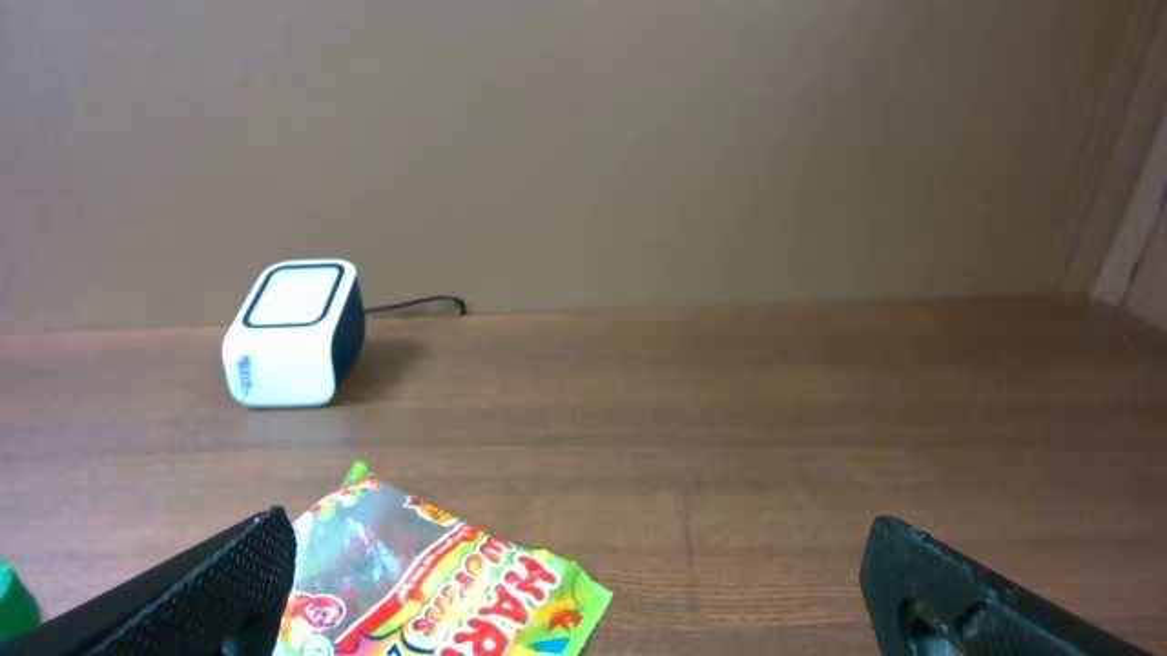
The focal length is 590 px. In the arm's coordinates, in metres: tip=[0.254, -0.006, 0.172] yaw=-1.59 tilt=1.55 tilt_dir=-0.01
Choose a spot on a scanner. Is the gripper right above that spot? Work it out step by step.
Scanner: at (294, 332)
Going straight down, the gripper lands: below the image
Offset right in the image ≈ -0.236 m
Offset up in the image ≈ 0.350 m
Image right, in the arm's axes = (cos(yaw), sin(yaw)) = (cos(-1.59), sin(-1.59)) = (-0.019, -1.000)
Image up, in the arm's axes = (-sin(yaw), cos(yaw)) = (1.000, -0.019)
Move = offset right × image right + offset up × image up = -0.236 × (-0.019, -1.000) + 0.350 × (1.000, -0.019) = (0.354, 0.229) m
Target = tip + move = (0.254, -0.006) + (0.354, 0.229) = (0.608, 0.223) m
Length of the move = √(0.354² + 0.229²) = 0.422 m
Lined up (within 0.02 m)? 0.422 ≥ 0.02, so no
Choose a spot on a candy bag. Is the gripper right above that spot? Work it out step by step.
Candy bag: at (447, 584)
Going straight down, the gripper lands: below the image
Offset right in the image ≈ -0.067 m
Offset up in the image ≈ 0.123 m
Image right, in the arm's axes = (cos(yaw), sin(yaw)) = (cos(-1.59), sin(-1.59)) = (-0.019, -1.000)
Image up, in the arm's axes = (-sin(yaw), cos(yaw)) = (1.000, -0.019)
Move = offset right × image right + offset up × image up = -0.067 × (-0.019, -1.000) + 0.123 × (1.000, -0.019) = (0.124, 0.065) m
Target = tip + move = (0.254, -0.006) + (0.124, 0.065) = (0.378, 0.059) m
Length of the move = √(0.124² + 0.065²) = 0.140 m
Lined up (within 0.02 m)? 0.140 ≥ 0.02, so no
